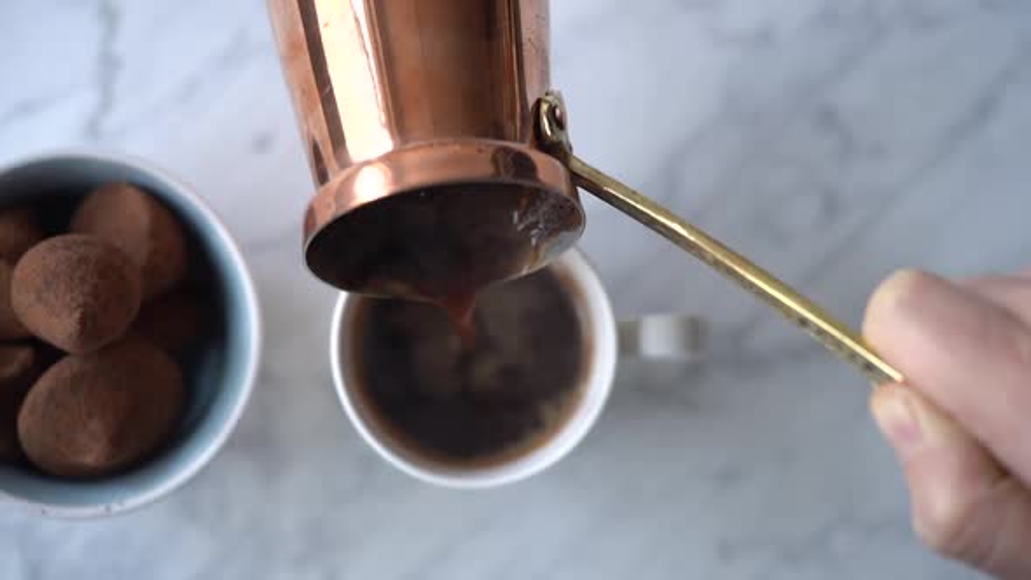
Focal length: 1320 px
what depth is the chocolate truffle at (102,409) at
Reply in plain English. I'd say 28.2 centimetres.
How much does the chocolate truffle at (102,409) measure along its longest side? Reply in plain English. Somewhere around 3.7 centimetres.
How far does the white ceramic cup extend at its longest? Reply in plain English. It's 8.4 centimetres long.
